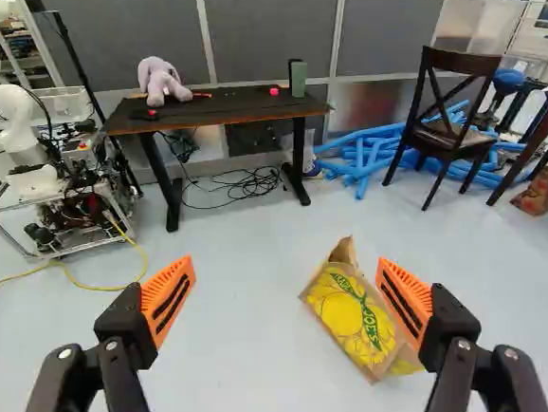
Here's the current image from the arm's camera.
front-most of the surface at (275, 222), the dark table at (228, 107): dark table at (228, 107)
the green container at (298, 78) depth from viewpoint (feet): 4.3
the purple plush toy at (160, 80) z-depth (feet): 4.1
